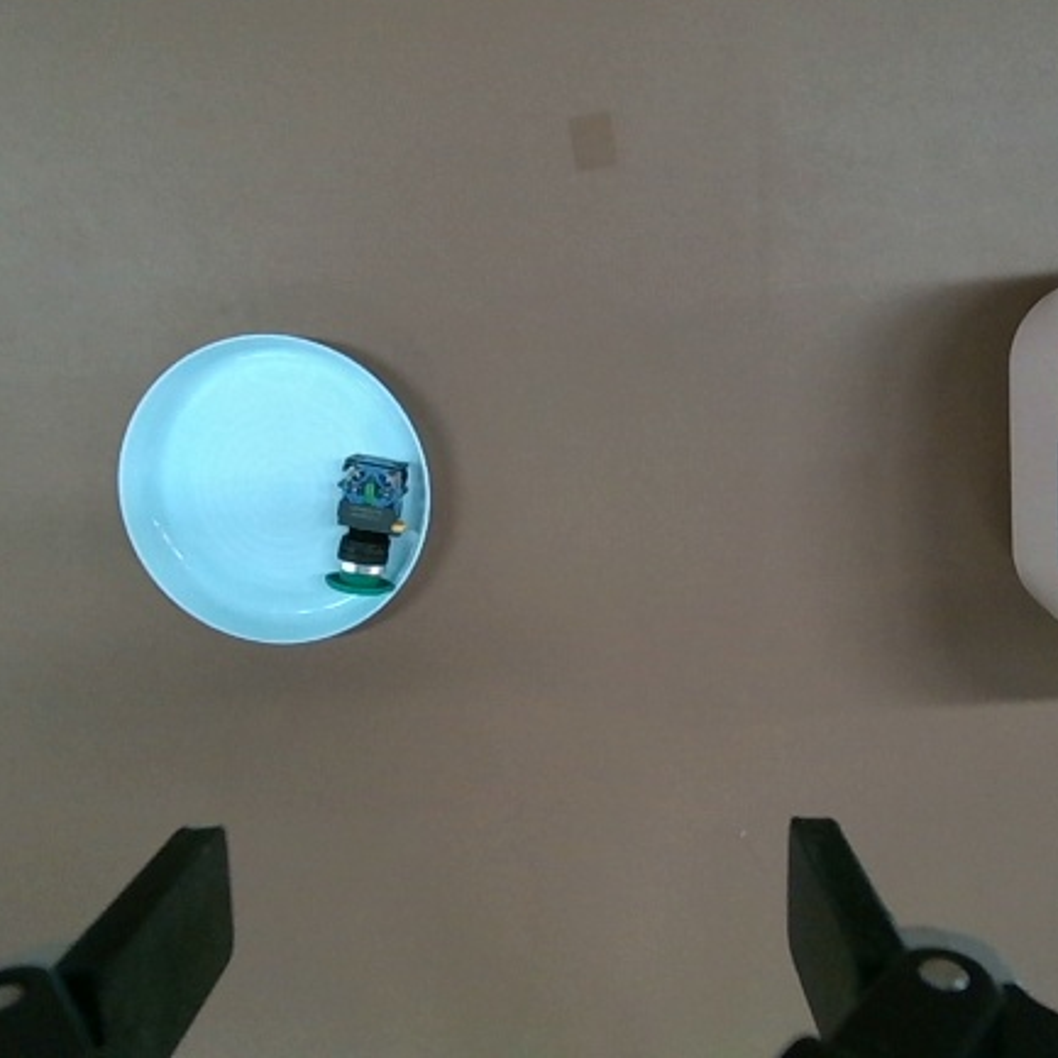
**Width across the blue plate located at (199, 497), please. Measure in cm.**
18.6 centimeters or so.

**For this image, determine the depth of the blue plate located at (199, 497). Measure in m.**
It's roughly 0.570 meters from the lens.

